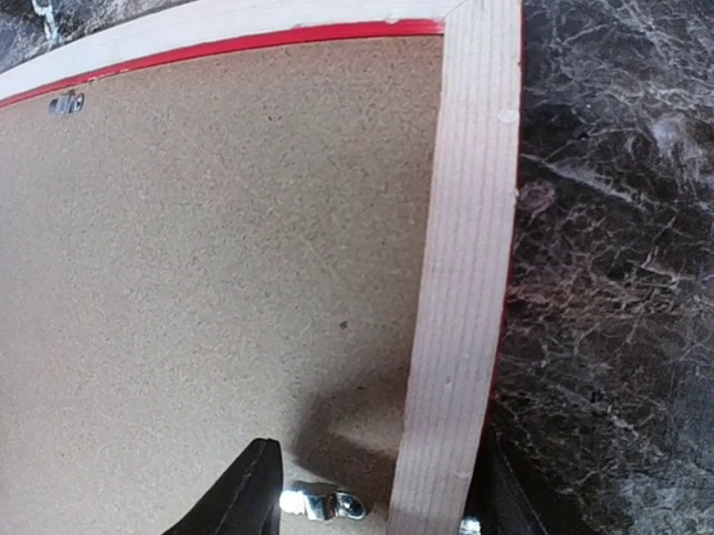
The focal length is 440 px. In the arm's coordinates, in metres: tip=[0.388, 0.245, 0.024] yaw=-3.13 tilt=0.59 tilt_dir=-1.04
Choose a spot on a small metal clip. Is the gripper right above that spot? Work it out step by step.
Small metal clip: pixel (322, 502)
Where the gripper would land: (387, 451)
Error right in the picture ~ -0.015 m
Error up in the picture ~ -0.015 m
Picture right, in the arm's axes = (cos(yaw), sin(yaw)) = (cos(-3.13), sin(-3.13)) = (-1.000, -0.012)
Picture up, in the arm's axes = (-sin(yaw), cos(yaw)) = (0.012, -1.000)
Move = error right * picture right + error up * picture up = -0.015 * (-1.000, -0.012) + (-0.015) * (0.012, -1.000) = (0.015, 0.015) m
Target = tip + move = (0.388, 0.245) + (0.015, 0.015) = (0.403, 0.260) m
Distance to move = sqrt(0.015**2 + 0.015**2) = 0.021 m
Lined up (within 0.02 m)? 0.021 >= 0.02, so no
